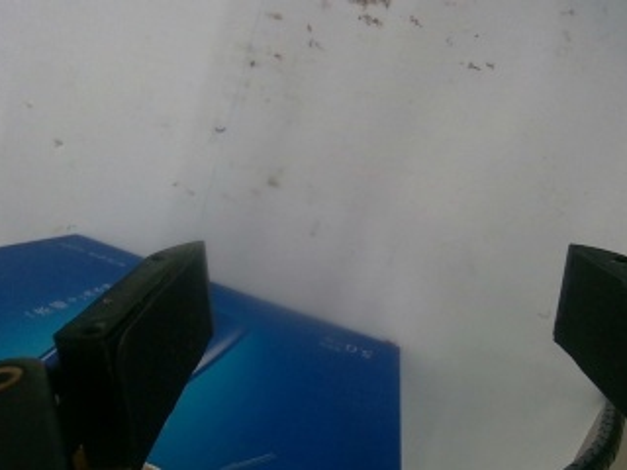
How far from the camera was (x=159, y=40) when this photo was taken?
0.282 meters

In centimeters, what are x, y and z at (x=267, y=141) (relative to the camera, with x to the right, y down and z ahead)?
(-2.9, -6.1, 28.0)

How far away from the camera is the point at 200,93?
0.283 metres

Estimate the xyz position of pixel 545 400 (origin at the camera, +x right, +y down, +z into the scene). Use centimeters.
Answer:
(15.6, 11.1, 27.4)

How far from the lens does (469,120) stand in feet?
0.836

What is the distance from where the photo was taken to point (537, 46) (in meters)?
0.241

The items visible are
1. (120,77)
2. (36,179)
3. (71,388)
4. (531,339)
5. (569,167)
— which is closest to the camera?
(71,388)

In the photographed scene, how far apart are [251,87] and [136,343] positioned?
0.778 ft

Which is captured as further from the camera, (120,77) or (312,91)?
(120,77)

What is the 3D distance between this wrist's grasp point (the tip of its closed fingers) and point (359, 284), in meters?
0.173

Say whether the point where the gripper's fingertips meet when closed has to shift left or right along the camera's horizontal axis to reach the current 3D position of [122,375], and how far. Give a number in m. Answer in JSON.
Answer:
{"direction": "left", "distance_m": 0.045}

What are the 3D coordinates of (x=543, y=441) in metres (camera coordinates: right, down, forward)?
(0.157, 0.141, 0.279)

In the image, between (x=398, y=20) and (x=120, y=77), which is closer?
(x=398, y=20)

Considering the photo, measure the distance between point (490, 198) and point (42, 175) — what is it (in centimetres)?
30.9

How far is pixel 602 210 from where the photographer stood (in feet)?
0.817

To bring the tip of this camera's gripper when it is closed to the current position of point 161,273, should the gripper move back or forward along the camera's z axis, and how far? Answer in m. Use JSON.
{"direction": "back", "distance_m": 0.032}

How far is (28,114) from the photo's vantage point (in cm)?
30.9

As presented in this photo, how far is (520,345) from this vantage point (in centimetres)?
27.1

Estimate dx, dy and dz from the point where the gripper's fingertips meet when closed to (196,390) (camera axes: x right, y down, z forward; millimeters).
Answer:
(-67, 59, 73)

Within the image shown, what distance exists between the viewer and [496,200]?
259 millimetres

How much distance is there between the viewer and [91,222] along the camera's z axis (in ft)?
1.028

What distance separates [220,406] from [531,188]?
0.214 metres

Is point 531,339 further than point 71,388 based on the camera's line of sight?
Yes

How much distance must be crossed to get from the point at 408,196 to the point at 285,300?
0.109 meters

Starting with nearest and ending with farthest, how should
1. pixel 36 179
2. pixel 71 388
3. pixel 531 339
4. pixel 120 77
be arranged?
pixel 71 388 → pixel 531 339 → pixel 120 77 → pixel 36 179

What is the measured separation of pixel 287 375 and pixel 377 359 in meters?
0.068

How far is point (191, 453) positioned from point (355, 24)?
0.793 ft
